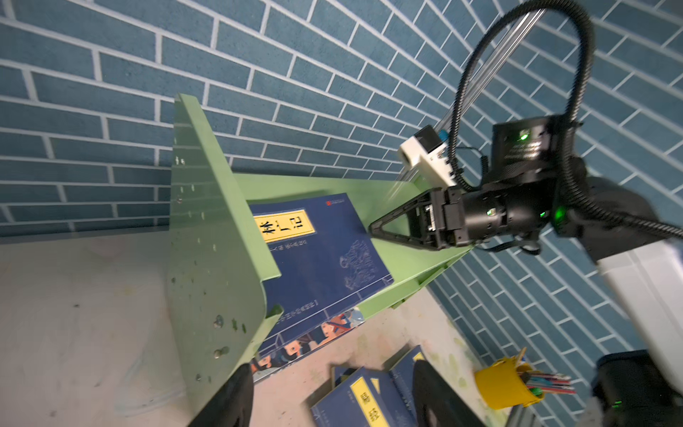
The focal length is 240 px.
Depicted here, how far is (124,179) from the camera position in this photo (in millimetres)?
419

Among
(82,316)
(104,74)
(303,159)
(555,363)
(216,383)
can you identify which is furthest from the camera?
(555,363)

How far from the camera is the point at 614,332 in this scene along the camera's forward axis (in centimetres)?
56.4

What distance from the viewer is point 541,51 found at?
60.7cm

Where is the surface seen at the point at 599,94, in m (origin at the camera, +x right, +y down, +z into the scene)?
(0.604, -0.294, 0.544)

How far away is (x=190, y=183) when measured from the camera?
20.6 cm

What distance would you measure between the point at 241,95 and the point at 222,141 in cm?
9.0

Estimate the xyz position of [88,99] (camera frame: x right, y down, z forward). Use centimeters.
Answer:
(-32.1, -16.6, 31.6)

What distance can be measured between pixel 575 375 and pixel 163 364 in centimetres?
94.5

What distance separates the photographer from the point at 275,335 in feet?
0.625

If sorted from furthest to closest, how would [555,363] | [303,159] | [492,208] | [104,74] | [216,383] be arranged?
[555,363], [303,159], [104,74], [492,208], [216,383]

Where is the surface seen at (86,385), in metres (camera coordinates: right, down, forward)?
(-0.333, 0.191, 0.322)

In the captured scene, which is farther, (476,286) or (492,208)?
(476,286)

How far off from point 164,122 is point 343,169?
1.451ft

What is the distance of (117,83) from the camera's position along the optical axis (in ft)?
1.052

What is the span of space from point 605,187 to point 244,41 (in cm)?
46.7

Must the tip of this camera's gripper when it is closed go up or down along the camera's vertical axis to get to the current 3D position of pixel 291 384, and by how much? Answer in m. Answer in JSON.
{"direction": "down", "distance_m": 0.210}

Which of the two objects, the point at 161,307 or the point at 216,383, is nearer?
the point at 216,383

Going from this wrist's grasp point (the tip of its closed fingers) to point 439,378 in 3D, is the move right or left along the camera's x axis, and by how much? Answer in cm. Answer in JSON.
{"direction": "right", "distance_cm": 3.7}

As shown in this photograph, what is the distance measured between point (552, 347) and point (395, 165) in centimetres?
66.3

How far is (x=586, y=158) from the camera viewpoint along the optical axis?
1.867 ft

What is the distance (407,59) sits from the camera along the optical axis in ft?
1.728

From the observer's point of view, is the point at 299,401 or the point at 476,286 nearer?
the point at 299,401

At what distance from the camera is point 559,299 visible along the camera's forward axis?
0.631 m

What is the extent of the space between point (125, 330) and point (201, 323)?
249 mm

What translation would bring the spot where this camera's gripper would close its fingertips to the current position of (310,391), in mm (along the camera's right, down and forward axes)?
(-41, 227, 358)

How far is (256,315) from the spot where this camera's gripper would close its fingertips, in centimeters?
6.0
